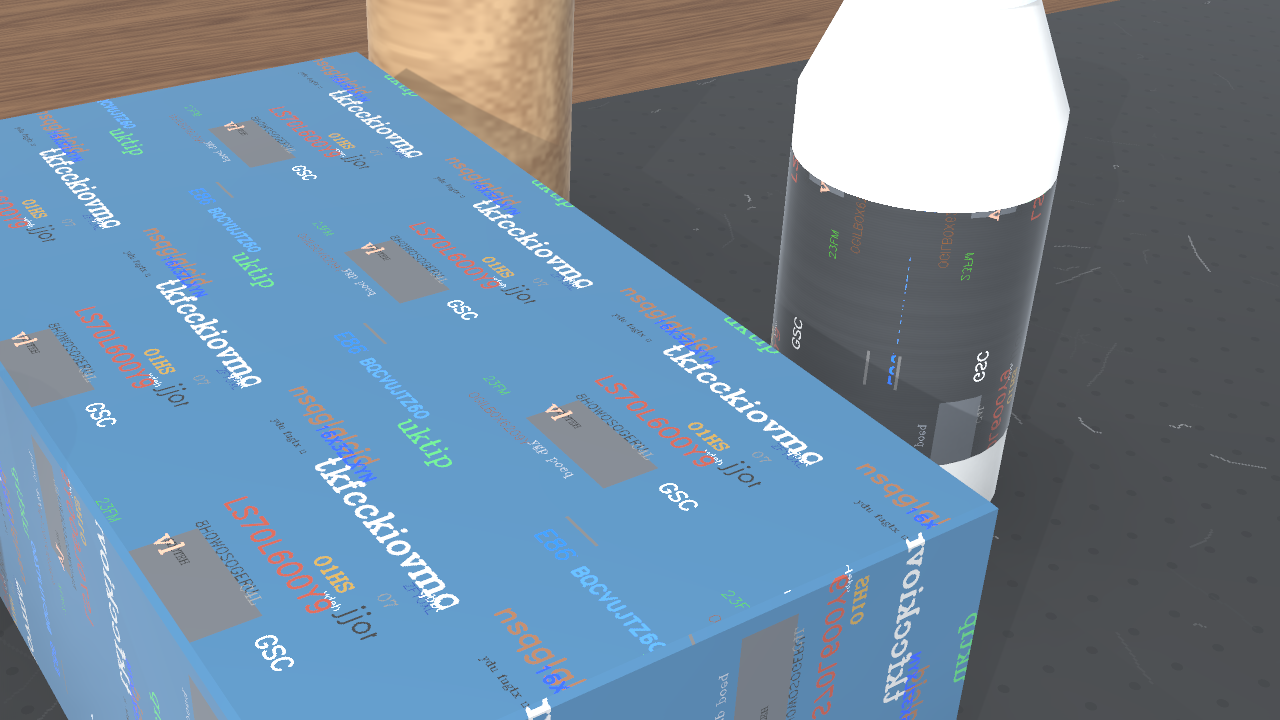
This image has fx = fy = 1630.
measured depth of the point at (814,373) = 27.6 cm
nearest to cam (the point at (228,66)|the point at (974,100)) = The point at (974,100)
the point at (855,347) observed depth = 26.8 cm
